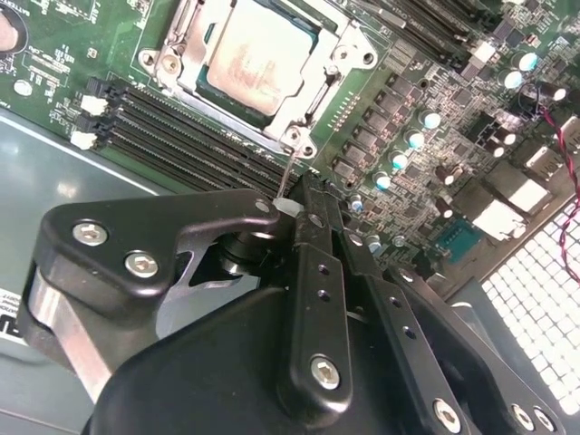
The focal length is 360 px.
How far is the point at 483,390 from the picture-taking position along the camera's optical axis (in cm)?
8.3

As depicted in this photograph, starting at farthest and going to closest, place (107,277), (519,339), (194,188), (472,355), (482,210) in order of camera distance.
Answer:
(194,188) > (482,210) > (519,339) > (472,355) > (107,277)

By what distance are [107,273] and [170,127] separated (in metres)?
0.15

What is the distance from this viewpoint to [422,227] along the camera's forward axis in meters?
0.22

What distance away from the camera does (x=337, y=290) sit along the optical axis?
3.41 inches

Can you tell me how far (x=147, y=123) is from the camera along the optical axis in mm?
191

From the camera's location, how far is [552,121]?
166 millimetres

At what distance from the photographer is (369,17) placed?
16.8 centimetres

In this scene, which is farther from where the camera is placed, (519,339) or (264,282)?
(519,339)

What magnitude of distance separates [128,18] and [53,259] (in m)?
0.15

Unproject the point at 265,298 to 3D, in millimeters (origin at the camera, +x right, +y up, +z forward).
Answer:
(-5, -19, 83)

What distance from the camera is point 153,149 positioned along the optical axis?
0.654ft

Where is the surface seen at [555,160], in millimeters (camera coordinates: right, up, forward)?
(140, 29, 186)

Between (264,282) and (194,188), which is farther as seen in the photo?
(194,188)

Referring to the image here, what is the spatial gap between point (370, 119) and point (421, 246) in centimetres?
9.5

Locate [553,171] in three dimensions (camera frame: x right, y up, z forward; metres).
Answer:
(0.140, 0.023, 0.188)

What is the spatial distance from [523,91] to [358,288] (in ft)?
0.51

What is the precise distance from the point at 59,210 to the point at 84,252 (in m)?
0.01

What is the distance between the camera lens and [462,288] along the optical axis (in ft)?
0.69

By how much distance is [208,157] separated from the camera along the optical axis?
201 mm

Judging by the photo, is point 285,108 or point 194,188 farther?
point 194,188

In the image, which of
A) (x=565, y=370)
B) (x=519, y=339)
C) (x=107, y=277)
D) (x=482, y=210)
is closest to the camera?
(x=107, y=277)
